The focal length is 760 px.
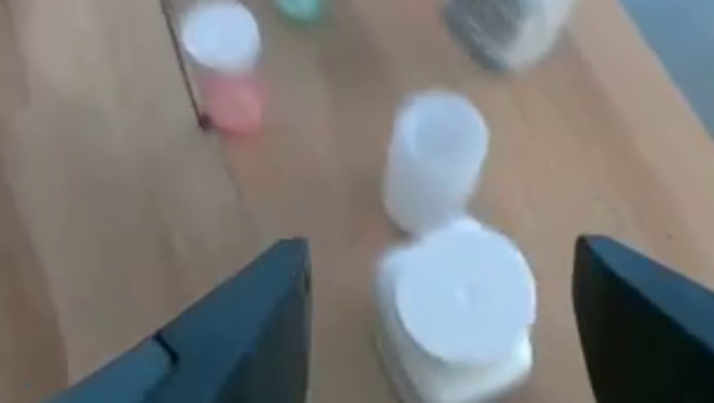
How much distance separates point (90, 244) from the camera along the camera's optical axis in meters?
0.449

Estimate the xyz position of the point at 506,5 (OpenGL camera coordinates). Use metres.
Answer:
(0.059, 0.077, -0.290)

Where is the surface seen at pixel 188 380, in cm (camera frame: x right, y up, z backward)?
(-1.4, -1.5, -6.6)

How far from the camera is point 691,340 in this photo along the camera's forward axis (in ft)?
0.244

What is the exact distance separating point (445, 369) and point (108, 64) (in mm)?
368

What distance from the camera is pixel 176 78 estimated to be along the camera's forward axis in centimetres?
49.3

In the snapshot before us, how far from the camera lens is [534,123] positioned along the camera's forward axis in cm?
32.0

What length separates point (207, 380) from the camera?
0.067 meters

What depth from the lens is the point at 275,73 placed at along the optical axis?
0.326 metres

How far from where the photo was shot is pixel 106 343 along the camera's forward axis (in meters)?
0.428

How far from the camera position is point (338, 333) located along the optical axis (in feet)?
0.937

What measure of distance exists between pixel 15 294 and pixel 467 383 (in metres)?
0.315

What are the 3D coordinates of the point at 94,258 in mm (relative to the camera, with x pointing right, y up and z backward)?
(-151, -32, -446)

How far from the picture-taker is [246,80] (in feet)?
0.914

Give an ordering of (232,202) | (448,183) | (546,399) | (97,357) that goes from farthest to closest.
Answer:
1. (232,202)
2. (97,357)
3. (546,399)
4. (448,183)

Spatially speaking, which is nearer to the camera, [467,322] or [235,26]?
[467,322]

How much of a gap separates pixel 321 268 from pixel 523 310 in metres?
0.107

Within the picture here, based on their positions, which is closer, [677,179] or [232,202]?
[677,179]

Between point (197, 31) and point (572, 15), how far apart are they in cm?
17.6

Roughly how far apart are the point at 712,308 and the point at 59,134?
456mm

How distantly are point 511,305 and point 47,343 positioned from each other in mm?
310

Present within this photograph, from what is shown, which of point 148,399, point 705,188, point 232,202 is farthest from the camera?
point 232,202

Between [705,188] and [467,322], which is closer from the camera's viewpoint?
[467,322]
